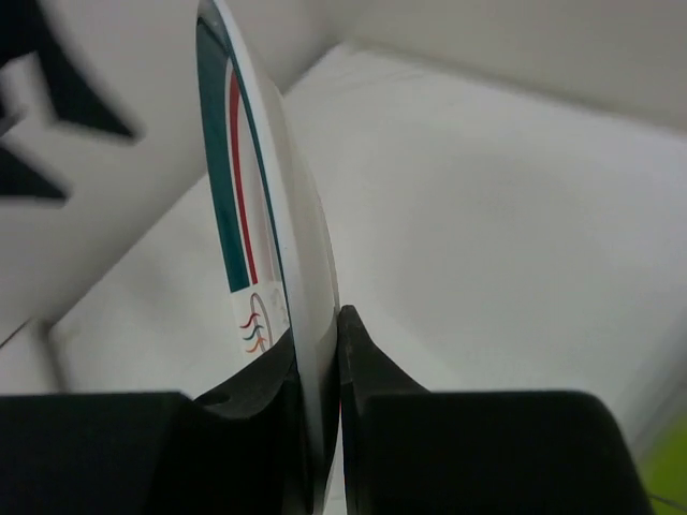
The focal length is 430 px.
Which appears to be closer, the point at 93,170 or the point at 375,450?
the point at 375,450

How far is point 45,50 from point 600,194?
1.606 feet

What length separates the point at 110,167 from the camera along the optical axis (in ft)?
2.155

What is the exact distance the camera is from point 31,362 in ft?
2.152

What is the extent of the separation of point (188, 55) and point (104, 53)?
0.379ft

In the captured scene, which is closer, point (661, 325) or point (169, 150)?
point (661, 325)

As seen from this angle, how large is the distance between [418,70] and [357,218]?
0.847 feet

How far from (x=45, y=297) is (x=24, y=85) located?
13.46 inches

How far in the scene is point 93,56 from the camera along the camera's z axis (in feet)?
1.864

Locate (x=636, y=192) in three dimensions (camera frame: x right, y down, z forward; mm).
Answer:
(277, -65, 400)

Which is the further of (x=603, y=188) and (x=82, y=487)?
(x=603, y=188)

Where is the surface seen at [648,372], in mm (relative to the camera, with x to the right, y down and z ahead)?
(238, 88, 329)

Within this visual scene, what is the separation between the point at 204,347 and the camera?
531 mm

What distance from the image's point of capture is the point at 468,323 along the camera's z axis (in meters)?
0.405

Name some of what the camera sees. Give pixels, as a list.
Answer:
- plate [268, 215]

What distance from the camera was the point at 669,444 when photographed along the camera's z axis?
0.304 metres

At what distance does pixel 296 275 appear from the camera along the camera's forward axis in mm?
100

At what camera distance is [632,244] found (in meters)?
0.380
